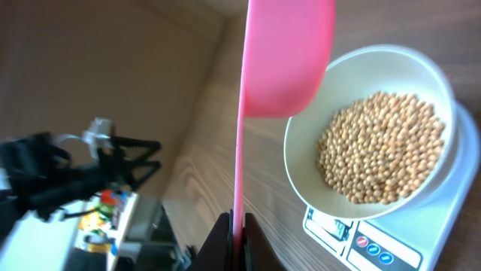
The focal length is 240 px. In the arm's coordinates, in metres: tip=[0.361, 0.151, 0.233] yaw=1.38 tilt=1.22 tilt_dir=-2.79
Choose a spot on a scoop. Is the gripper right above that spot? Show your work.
Scoop: at (289, 28)
Spot straight below the gripper: (459, 252)
Offset right in the picture ≈ 0.039 m (measured in the arm's xy plane; from this camera angle, the point appears left of the landing spot)
Offset up in the picture ≈ 0.073 m
Picture right, in the arm's axes = (cos(yaw), sin(yaw)) = (cos(1.38), sin(1.38)) = (0.190, 0.982)
Picture up, in the arm's axes = (-sin(yaw), cos(yaw)) = (-0.982, 0.190)
Move = offset right * picture right + offset up * picture up = 0.039 * (0.190, 0.982) + 0.073 * (-0.982, 0.190) = (-0.064, 0.052) m
New position = tip + move = (0.361, 0.151) + (-0.064, 0.052) = (0.297, 0.203) m
Distance to move = sqrt((-0.064)^2 + 0.052^2) = 0.082 m
Lined up (within 0.02 m)? 0.082 >= 0.02, so no
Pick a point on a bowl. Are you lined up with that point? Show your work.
Bowl: at (389, 68)
Spot straight below the gripper: (459, 252)
Offset right in the picture ≈ 0.024 m (measured in the arm's xy plane; from this camera angle, the point appears left of the landing spot)
Offset up in the picture ≈ 0.157 m
Picture right, in the arm's axes = (cos(yaw), sin(yaw)) = (cos(1.38), sin(1.38)) = (0.190, 0.982)
Picture up, in the arm's axes = (-sin(yaw), cos(yaw)) = (-0.982, 0.190)
Move = offset right * picture right + offset up * picture up = 0.024 * (0.190, 0.982) + 0.157 * (-0.982, 0.190) = (-0.150, 0.053) m
New position = tip + move = (0.361, 0.151) + (-0.150, 0.053) = (0.211, 0.204) m
Distance to move = sqrt((-0.150)^2 + 0.053^2) = 0.159 m
Lined up (within 0.02 m)? 0.159 >= 0.02, so no
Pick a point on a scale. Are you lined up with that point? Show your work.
Scale: at (393, 242)
Spot straight below the gripper: (459, 252)
Offset right in the picture ≈ -0.045 m
Offset up in the picture ≈ 0.011 m
Picture right, in the arm's axes = (cos(yaw), sin(yaw)) = (cos(1.38), sin(1.38)) = (0.190, 0.982)
Picture up, in the arm's axes = (-sin(yaw), cos(yaw)) = (-0.982, 0.190)
Move = offset right * picture right + offset up * picture up = -0.045 * (0.190, 0.982) + 0.011 * (-0.982, 0.190) = (-0.019, -0.042) m
New position = tip + move = (0.361, 0.151) + (-0.019, -0.042) = (0.342, 0.109) m
Distance to move = sqrt((-0.019)^2 + (-0.042)^2) = 0.046 m
Lined up (within 0.02 m)? 0.046 >= 0.02, so no
